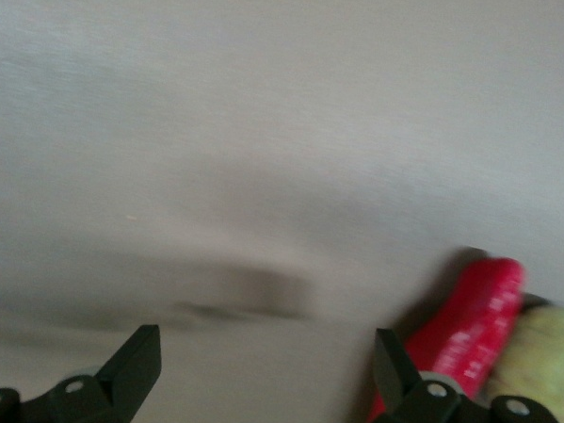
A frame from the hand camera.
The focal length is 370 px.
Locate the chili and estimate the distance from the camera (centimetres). column 472, row 331, 18 cm
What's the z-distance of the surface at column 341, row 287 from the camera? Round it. Somewhere near 18 cm.
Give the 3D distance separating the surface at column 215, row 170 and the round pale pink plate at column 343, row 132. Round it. I'd need a view that shows the round pale pink plate, and this one doesn't.
